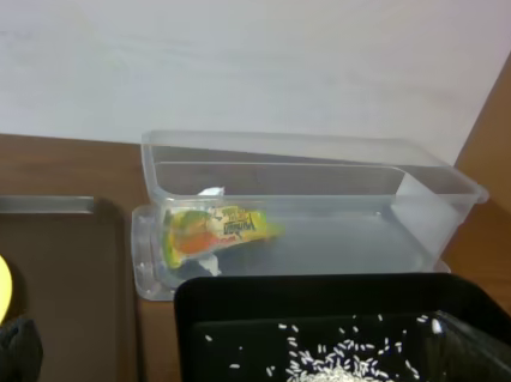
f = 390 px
lateral correction for the black tray @ <55, 234> (centimetres; count right as positive): -16.8
forward reach from the gripper tips to the black tray @ <55, 234> (centimetres): 26.4
